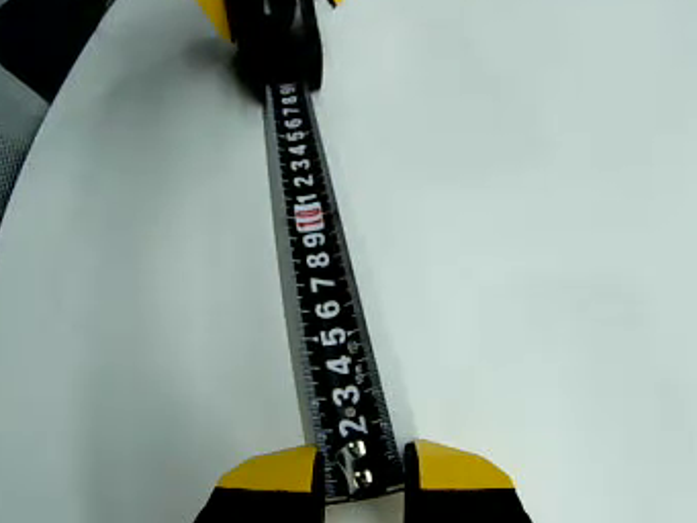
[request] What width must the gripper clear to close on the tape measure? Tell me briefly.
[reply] Something like 0.026 m.
